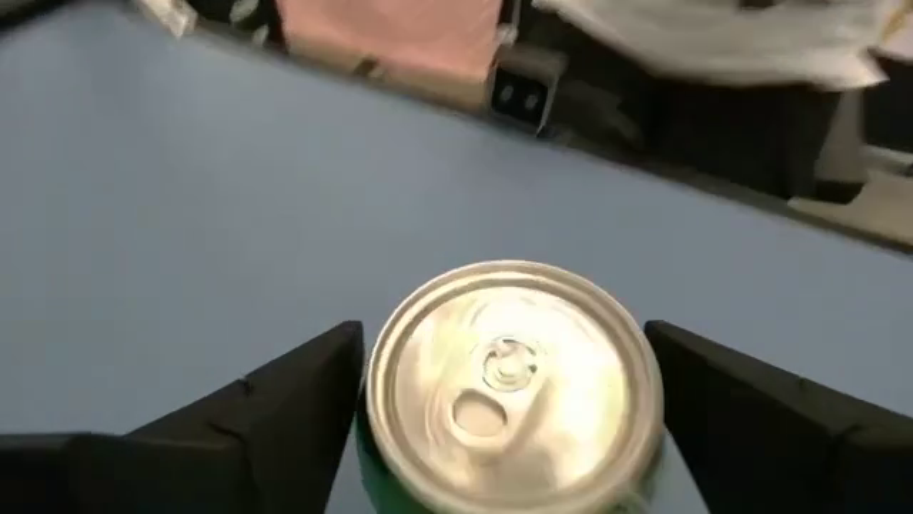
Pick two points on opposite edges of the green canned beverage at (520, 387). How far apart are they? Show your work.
Real size ≈ 5.6 cm
Endpoints: (364, 387), (661, 387)
Size in pixels = 661 - 364 = 297 px
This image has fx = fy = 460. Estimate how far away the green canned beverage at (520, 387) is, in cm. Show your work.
Distance from the camera = focal length * real size / size in pixels = 460 * 5.6 / 297 = 8.7 cm
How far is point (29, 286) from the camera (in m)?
0.23
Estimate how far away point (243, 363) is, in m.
0.21
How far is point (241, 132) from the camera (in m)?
0.31
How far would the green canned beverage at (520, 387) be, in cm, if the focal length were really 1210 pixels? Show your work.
Distance from the camera = focal length * real size / size in pixels = 1210 * 5.6 / 297 = 22.8 cm
